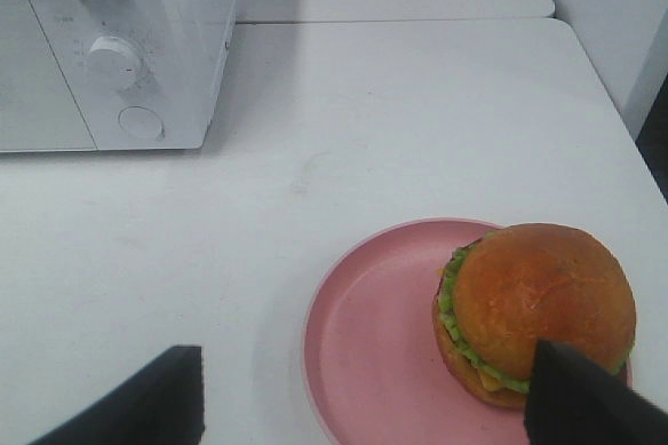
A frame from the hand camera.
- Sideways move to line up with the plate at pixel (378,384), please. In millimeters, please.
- Right: 12 mm
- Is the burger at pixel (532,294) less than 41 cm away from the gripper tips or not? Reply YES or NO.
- YES
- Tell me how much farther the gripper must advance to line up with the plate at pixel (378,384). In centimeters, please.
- 21.5 cm
